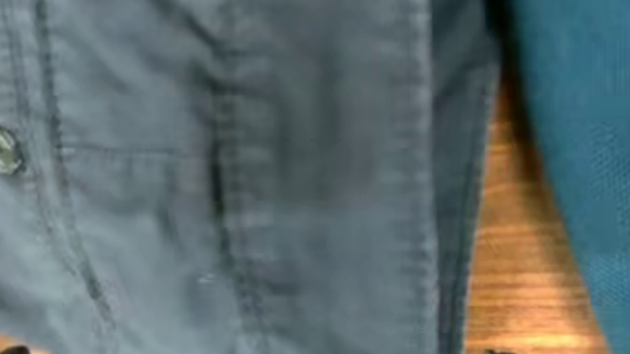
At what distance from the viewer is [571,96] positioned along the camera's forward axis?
0.346ft

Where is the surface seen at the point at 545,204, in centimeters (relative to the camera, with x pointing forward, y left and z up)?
(12.5, -5.2, -0.6)

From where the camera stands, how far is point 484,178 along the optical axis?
125 millimetres

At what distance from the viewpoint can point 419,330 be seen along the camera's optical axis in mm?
133

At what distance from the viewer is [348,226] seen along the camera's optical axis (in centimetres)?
13.3

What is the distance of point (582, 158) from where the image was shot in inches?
4.27

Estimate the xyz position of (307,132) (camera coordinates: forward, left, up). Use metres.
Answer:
(0.130, 0.002, 0.011)

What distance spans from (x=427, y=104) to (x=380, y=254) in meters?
0.04

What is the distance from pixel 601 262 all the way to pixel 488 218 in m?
0.02

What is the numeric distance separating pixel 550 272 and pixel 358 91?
0.203 ft

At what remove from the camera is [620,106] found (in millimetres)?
101

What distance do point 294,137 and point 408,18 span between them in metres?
0.04

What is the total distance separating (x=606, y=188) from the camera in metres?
0.11

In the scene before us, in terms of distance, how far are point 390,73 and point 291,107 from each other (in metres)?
0.03

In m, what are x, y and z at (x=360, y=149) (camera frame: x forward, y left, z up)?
(0.127, -0.010, 0.007)

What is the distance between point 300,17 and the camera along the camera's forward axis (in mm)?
125

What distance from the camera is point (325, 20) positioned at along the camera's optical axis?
0.12m

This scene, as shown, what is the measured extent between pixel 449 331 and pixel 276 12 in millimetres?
88
